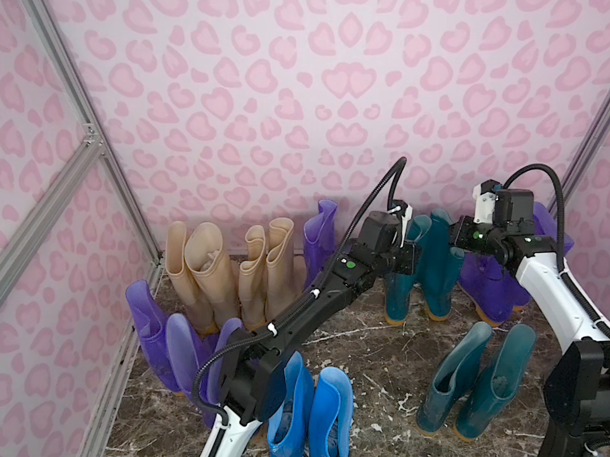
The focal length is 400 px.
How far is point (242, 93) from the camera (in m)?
0.912
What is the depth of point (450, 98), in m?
0.927
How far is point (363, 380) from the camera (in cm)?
95.7
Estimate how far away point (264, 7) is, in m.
0.787
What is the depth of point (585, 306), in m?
0.551
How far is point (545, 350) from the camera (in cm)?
101.1
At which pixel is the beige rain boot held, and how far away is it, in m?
(253, 271), 0.847 m
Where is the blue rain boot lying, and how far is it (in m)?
(330, 403), 0.656 m
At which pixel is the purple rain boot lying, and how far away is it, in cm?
(319, 231), 89.9 cm
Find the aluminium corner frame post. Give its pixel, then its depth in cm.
(94, 144), 91.9 cm
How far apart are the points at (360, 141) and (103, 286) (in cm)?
75.2
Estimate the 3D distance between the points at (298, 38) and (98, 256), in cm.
70.1
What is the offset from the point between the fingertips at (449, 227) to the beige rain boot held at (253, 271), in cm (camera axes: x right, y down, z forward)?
-43.7, 10.3, -6.7
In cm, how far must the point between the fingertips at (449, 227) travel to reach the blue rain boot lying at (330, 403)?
50.0
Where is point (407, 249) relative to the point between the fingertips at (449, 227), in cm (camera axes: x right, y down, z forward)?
-12.2, 6.2, -12.0
